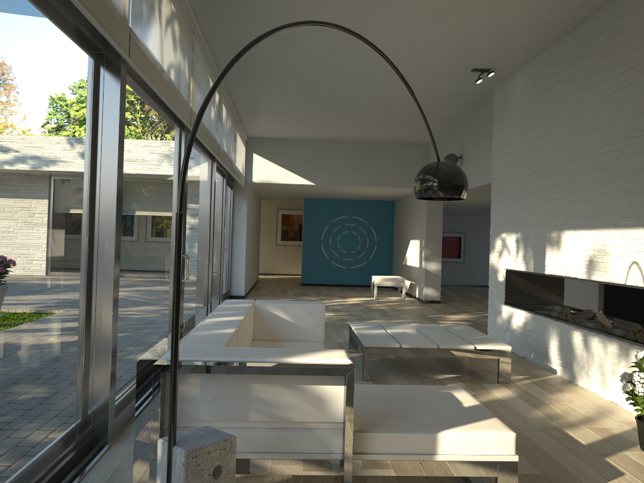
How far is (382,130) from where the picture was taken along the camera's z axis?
9700 mm

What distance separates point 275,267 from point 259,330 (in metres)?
13.8

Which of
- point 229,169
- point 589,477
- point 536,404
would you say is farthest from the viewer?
point 229,169

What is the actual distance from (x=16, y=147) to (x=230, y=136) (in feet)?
19.7

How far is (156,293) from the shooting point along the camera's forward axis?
4195mm

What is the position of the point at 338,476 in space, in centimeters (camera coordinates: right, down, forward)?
(8, 113, 275)

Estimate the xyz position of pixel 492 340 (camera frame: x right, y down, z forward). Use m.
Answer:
(1.50, 0.87, 5.01)

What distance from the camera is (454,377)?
4851 millimetres

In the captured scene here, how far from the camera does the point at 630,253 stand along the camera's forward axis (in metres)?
4.04

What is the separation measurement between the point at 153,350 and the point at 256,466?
2.12ft

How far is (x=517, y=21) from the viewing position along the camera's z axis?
481cm

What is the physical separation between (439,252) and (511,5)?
6.78m

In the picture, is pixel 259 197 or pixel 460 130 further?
pixel 259 197

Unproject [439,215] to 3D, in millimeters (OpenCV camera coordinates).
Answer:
(2261, -493, 10898)

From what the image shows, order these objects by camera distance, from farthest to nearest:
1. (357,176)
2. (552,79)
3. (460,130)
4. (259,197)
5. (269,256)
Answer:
(269,256) > (259,197) > (357,176) > (460,130) > (552,79)

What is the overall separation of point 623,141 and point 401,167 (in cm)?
677

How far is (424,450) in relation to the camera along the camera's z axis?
2312mm

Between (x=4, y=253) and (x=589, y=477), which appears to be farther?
(x=589, y=477)

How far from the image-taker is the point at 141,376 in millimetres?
2243

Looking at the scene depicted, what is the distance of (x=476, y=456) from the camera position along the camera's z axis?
2.32m

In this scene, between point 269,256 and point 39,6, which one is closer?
point 39,6

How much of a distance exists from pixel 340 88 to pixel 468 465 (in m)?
5.56

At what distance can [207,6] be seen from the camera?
4.69 metres
